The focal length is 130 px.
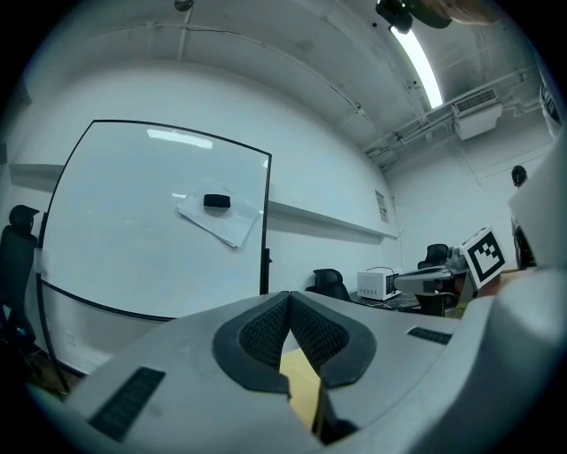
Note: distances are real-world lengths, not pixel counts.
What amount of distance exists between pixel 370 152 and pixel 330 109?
1.238m

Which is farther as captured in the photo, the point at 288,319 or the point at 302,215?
the point at 302,215

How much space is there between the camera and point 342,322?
0.062m

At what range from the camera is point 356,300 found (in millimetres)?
1017

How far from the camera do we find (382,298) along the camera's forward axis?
34.38 inches

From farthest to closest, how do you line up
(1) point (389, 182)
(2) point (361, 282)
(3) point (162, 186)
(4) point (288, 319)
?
1. (1) point (389, 182)
2. (2) point (361, 282)
3. (3) point (162, 186)
4. (4) point (288, 319)

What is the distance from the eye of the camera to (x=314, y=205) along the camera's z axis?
1.062 meters

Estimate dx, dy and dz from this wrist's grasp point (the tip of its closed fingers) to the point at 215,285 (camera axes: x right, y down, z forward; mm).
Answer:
(-282, 181, 365)

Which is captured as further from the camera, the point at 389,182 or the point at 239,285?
the point at 389,182

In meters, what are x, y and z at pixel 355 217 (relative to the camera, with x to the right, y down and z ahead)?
(0.790, -0.106, 1.377)

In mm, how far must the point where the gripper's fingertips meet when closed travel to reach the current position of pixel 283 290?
912

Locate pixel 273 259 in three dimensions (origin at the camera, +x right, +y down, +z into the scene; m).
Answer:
(-0.079, 0.231, 0.942)

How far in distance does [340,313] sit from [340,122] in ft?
7.610

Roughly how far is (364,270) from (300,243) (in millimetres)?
1072

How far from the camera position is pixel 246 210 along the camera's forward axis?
23.80 inches

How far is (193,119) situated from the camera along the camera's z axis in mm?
668

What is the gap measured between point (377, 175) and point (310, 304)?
9.999ft

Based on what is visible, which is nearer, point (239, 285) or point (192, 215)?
point (192, 215)

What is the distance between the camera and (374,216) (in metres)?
1.672

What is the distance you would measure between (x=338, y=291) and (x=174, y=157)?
1414mm

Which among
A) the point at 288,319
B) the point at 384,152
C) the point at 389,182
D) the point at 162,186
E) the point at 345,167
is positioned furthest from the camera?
the point at 389,182

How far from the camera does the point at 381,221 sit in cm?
180.0

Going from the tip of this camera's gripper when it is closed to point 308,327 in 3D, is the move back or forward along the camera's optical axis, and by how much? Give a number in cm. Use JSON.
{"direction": "back", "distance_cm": 2.8}

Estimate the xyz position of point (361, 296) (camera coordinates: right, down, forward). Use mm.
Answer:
(721, 653, 1075)

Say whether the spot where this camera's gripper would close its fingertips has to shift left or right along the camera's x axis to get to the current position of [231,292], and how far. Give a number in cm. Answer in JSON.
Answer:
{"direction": "left", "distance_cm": 22.6}

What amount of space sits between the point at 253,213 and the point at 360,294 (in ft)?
3.937

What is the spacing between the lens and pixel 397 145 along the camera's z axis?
1820 mm
